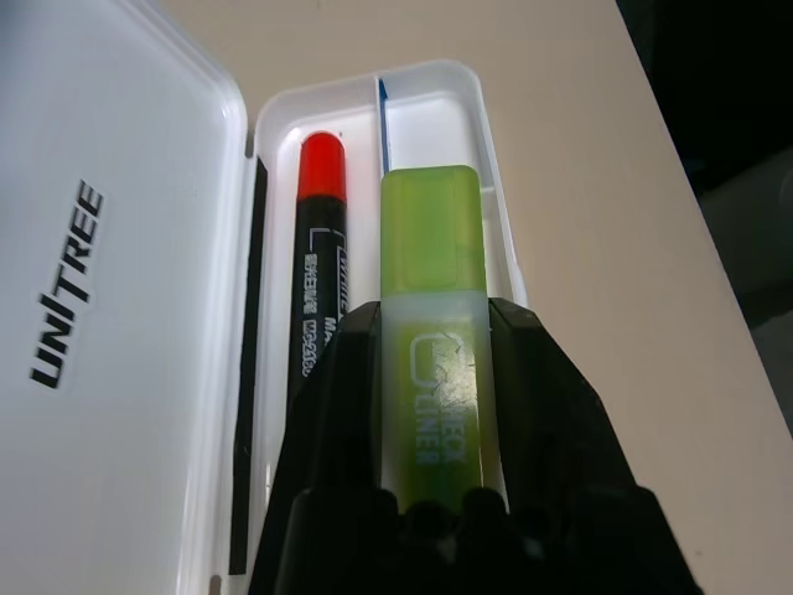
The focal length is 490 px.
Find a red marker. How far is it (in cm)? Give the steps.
Location: (320, 248)
Edges: (292, 274), (345, 277)
Span in the image = √((345 − 292)² + (277 − 274)²) = 53 px
Actual span ≈ 1.7 cm
Distance = focal length × actual span ÷ span in the image = 490 × 1.7 ÷ 53 = 15.7 cm
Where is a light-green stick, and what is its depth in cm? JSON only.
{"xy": [431, 236], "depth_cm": 11.0}
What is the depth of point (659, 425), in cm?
13.1
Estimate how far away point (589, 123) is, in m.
0.181
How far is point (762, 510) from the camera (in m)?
0.119
